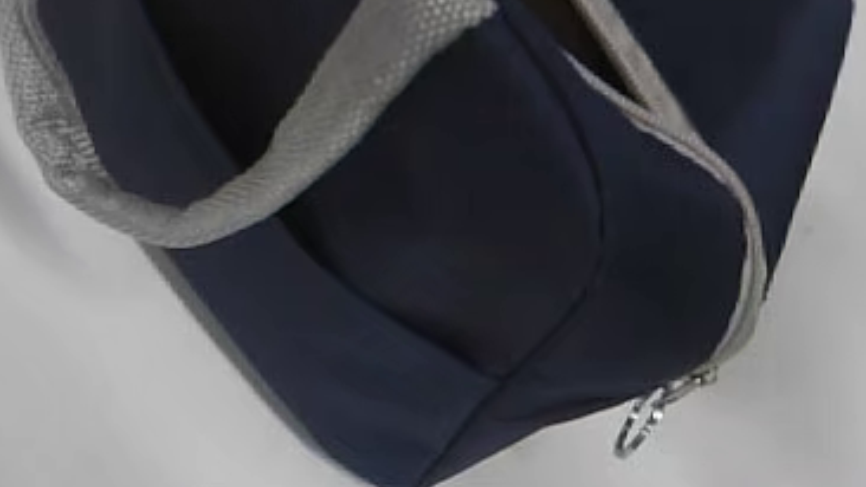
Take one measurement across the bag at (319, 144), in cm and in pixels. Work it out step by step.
True span ≈ 20.8 cm
Edges: (29, 144), (815, 144)
Span in the image = 815 − 29 = 786 px
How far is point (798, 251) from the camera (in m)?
0.453
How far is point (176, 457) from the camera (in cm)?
38.0
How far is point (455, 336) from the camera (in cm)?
28.4
